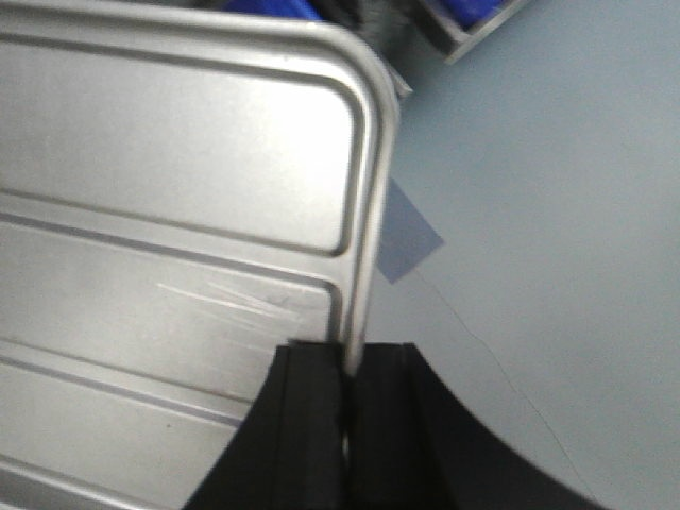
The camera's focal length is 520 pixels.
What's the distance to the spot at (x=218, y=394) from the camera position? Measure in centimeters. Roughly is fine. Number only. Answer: 14
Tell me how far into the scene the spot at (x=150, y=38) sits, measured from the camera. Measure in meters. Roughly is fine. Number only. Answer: 0.12
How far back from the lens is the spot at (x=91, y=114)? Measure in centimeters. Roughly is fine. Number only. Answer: 13
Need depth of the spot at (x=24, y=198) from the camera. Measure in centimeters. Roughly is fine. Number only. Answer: 14
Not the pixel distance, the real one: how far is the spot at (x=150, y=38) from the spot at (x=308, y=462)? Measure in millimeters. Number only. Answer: 99
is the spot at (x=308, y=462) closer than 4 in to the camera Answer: yes
